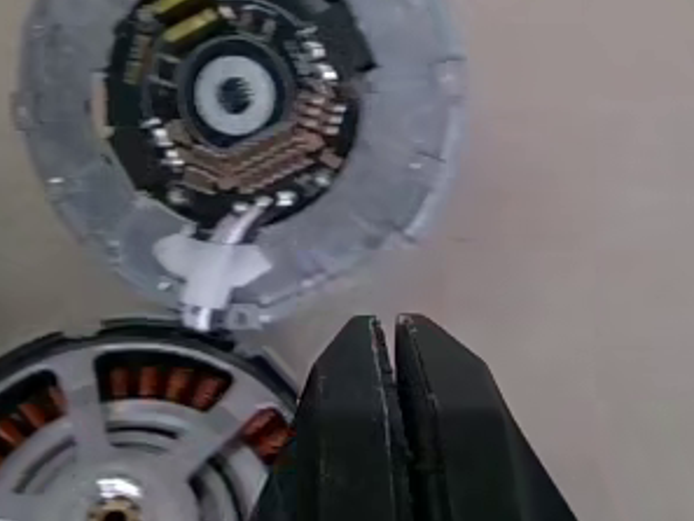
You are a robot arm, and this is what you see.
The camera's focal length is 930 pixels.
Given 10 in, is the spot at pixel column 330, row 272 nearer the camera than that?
yes
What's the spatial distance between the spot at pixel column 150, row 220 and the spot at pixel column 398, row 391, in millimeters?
I get 110 mm.
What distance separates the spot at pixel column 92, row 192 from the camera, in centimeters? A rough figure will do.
Looks like 18 cm.
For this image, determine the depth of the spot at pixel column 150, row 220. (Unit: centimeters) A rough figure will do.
19 cm, roughly.
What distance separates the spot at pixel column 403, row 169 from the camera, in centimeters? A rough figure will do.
Depth: 18 cm.
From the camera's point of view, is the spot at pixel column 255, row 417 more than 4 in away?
yes
